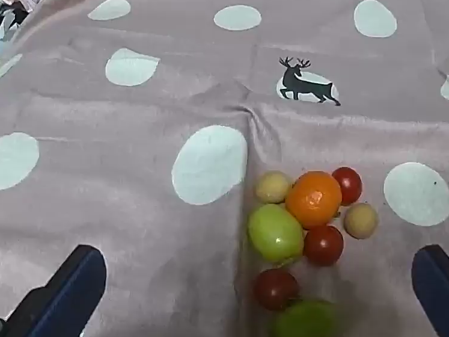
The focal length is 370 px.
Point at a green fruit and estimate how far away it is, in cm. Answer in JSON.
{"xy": [274, 229], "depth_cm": 23.3}
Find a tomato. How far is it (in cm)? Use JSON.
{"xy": [324, 240], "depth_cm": 23.8}
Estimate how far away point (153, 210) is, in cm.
26.8
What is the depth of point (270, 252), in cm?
22.9
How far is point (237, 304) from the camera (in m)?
0.197
